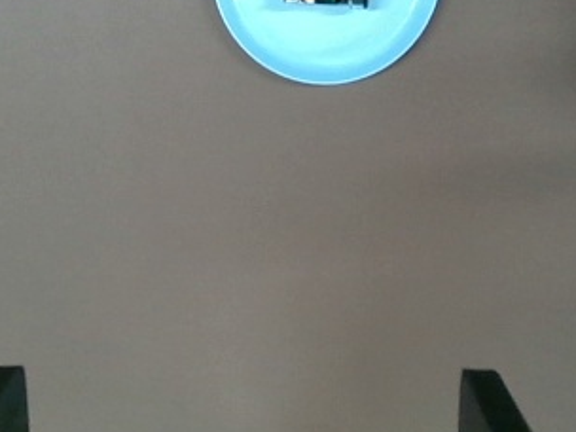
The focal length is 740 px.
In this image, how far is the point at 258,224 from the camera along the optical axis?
0.664 meters

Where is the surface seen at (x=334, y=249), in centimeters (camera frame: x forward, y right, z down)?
(66.7, 4.2, 2.9)

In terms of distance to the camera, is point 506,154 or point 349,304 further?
point 349,304

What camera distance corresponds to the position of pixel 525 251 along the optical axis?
2.159 feet

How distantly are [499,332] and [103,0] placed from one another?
45.9cm

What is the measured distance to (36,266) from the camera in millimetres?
687

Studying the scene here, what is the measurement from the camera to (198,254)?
675 mm

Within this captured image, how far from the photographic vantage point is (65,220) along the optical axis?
2.204 ft

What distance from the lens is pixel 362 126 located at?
0.632 m

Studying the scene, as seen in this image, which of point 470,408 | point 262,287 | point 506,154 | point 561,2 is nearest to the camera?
point 470,408

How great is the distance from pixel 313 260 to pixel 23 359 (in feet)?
0.964

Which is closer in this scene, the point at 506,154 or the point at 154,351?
the point at 506,154

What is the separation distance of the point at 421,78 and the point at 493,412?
20.18 inches

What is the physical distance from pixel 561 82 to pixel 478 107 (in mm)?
72

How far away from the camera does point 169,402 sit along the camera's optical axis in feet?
2.367

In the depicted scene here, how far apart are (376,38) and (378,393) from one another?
329 mm

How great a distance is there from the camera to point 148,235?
0.672 metres

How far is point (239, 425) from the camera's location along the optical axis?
28.54 inches

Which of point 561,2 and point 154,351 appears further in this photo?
point 154,351

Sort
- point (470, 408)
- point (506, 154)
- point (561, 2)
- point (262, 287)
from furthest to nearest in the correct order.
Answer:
point (262, 287) → point (506, 154) → point (561, 2) → point (470, 408)

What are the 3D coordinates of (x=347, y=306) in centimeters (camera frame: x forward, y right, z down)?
(68.3, 5.4, 8.0)

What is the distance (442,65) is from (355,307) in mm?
232

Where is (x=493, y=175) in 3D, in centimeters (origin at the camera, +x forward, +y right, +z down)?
(63.9, 17.9, -3.6)
